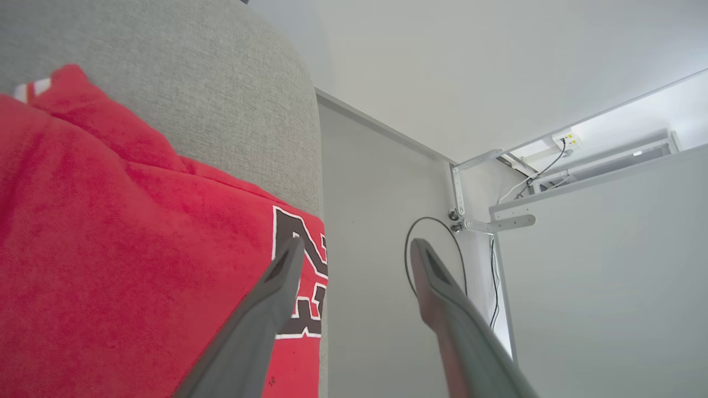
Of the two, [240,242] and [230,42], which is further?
[230,42]

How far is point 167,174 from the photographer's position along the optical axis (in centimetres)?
16.5

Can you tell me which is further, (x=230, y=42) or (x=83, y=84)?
(x=230, y=42)

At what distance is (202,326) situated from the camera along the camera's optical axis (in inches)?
5.83

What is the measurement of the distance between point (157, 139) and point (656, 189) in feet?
3.21

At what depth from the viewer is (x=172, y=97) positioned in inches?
8.02

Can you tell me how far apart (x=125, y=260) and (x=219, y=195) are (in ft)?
0.21

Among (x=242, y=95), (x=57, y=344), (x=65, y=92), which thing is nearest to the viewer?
(x=57, y=344)

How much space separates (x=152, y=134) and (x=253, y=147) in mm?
81

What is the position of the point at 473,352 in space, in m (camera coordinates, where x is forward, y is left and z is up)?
(0.063, -0.028, -0.036)

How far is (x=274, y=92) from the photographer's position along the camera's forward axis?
28.3cm

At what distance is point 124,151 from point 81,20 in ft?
0.36

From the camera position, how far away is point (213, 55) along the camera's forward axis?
0.24m

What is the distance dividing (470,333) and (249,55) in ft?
1.00

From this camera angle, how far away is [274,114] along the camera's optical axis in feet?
0.90

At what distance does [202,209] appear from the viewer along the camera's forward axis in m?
0.17

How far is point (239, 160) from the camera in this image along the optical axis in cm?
22.8

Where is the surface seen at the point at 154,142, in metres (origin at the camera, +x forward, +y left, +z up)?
(0.170, 0.125, 0.035)

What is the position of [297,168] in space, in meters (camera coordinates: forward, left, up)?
(0.276, 0.056, 0.029)

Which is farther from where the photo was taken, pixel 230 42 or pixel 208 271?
pixel 230 42

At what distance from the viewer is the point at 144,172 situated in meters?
0.16

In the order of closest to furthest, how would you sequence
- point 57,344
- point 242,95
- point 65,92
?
point 57,344 → point 65,92 → point 242,95

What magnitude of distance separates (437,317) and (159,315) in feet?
0.47
